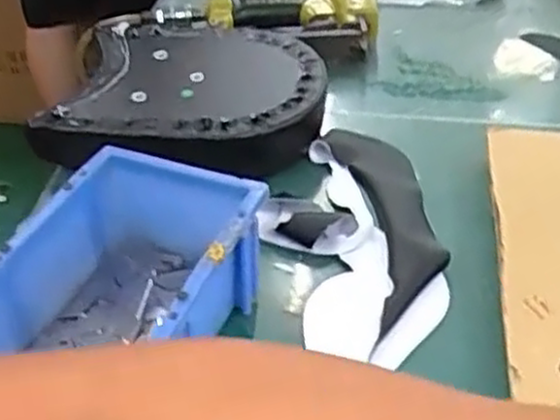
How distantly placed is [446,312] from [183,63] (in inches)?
12.17

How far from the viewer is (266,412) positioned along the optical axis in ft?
0.759

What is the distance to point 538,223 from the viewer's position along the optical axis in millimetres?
522

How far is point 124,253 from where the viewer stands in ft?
1.765

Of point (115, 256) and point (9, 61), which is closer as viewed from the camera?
point (115, 256)

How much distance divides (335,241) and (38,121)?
0.248 meters

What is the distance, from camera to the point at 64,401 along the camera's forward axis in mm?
230

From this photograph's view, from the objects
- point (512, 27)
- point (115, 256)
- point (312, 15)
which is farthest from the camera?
point (512, 27)

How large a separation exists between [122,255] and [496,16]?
0.526 metres

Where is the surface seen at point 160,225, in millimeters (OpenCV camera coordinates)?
(-82, 11, 523)

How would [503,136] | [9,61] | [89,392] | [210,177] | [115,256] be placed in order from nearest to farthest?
[89,392], [210,177], [115,256], [503,136], [9,61]

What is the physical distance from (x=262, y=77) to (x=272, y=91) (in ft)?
0.076

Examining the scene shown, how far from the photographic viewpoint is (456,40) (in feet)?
2.733

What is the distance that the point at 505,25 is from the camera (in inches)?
33.62

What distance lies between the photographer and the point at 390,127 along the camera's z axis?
667mm

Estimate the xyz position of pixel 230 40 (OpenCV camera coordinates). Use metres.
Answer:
(-0.043, -0.148, 0.672)

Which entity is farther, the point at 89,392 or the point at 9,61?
the point at 9,61

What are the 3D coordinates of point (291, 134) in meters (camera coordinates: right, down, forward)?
(0.009, -0.058, 0.590)

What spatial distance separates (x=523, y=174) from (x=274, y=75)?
8.08 inches

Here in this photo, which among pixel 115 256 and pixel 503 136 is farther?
pixel 503 136

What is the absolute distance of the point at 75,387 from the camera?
0.774 ft

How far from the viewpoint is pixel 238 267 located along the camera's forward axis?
46.8 cm

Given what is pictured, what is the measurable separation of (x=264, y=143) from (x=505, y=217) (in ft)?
0.592
